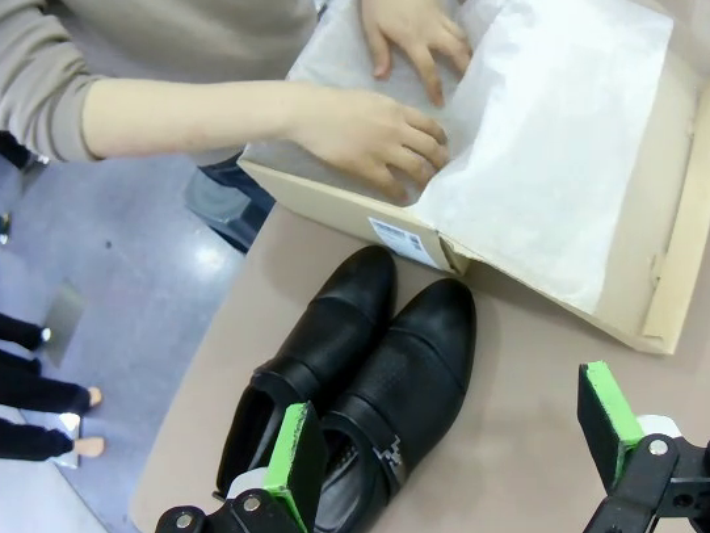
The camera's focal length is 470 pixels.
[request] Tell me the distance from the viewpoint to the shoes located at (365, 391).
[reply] 37.2 cm.
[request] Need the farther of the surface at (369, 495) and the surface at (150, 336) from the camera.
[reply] The surface at (150, 336).
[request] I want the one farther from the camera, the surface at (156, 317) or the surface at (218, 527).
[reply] The surface at (156, 317).
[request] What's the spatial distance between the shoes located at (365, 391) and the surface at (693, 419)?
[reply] 28.9 cm.
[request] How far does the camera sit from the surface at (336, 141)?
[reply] 38.3 cm.
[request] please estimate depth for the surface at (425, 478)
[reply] 39.3 cm.
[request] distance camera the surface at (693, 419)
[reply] 32.2 cm.
